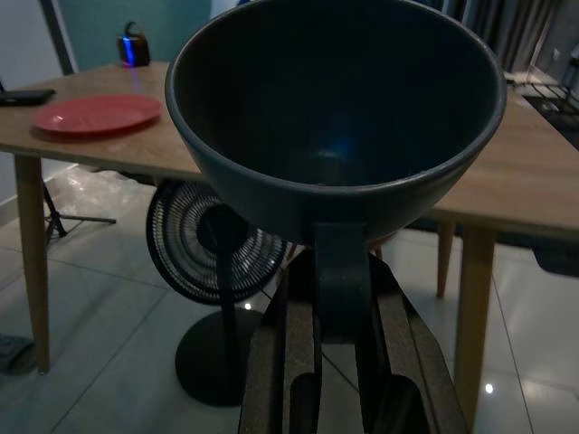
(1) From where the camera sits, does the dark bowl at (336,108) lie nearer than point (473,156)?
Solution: No.
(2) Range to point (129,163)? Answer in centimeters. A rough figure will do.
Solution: 52 cm.
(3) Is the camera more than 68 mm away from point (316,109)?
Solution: Yes.
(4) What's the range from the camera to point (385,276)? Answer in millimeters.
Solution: 84 mm.
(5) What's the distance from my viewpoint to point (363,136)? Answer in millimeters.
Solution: 152 mm.
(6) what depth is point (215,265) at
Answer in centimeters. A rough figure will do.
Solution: 81 cm.
